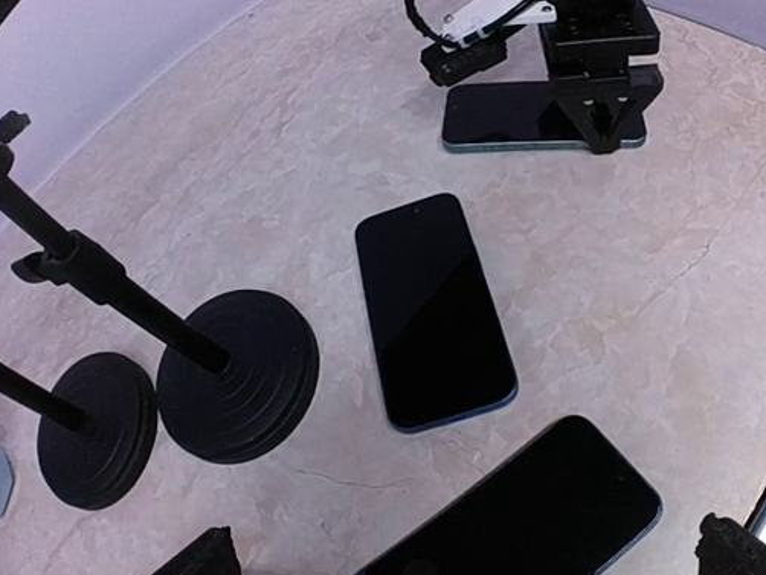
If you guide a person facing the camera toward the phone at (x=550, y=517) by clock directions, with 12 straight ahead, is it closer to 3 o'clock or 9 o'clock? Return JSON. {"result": "9 o'clock"}
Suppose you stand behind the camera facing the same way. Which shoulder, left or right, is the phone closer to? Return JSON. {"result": "right"}
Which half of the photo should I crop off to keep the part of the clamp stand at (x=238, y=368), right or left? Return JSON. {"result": "right"}
